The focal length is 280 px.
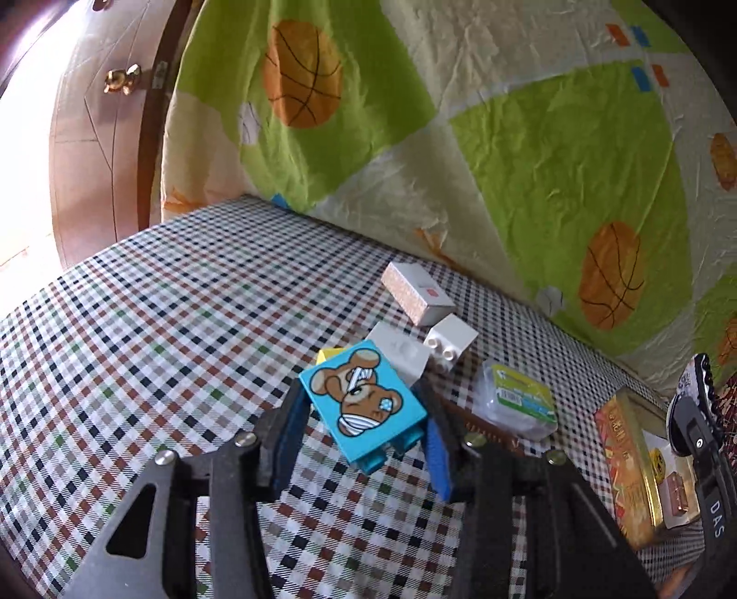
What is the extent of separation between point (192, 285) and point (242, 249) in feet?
0.276

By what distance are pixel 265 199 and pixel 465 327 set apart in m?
0.339

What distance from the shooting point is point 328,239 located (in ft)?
1.161

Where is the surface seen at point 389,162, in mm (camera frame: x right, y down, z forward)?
(37, -191, 316)

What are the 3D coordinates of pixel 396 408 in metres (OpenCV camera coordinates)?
(0.012, 0.032, 0.091)

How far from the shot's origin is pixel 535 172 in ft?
0.846

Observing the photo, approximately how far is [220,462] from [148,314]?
6.60 inches

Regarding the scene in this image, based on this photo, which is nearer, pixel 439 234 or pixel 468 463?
pixel 468 463

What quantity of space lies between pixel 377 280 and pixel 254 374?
0.181 metres

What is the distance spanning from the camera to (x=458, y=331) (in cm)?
22.1

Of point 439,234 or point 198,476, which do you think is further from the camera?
point 439,234

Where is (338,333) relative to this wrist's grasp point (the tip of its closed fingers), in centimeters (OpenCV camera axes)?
(-1.7, -2.0, 9.3)

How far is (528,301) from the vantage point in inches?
14.89

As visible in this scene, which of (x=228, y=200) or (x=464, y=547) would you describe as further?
(x=228, y=200)

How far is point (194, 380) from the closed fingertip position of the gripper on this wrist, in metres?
0.102

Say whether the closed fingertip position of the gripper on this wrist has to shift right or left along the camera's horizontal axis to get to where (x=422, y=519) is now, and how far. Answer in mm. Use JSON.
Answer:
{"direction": "right", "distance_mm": 35}

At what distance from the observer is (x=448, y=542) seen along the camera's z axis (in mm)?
113

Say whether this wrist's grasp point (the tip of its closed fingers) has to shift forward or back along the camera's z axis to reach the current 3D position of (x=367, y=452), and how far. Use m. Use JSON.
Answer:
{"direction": "back", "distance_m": 0.049}

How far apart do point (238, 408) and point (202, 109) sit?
45.5 centimetres

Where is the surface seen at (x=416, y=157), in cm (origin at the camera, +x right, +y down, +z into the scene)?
(7.1, -19.7, 30.9)

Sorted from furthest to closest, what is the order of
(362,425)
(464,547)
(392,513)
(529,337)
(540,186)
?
1. (529,337)
2. (540,186)
3. (392,513)
4. (362,425)
5. (464,547)

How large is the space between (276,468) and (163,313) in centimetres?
17.2

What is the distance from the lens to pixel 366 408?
0.299ft

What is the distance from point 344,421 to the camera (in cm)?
8.8

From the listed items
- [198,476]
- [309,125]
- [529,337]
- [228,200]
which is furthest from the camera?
[228,200]

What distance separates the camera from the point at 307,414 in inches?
3.96

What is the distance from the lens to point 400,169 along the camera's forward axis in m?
0.319
